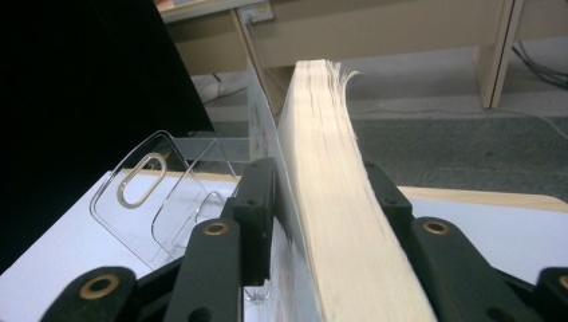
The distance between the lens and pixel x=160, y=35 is 133 centimeters.
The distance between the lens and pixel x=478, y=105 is 145 centimeters.
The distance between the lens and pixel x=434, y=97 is 160 centimeters.
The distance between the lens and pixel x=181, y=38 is 169 centimeters.
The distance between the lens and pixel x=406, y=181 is 122 centimeters.
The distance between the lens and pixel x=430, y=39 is 128 centimeters.
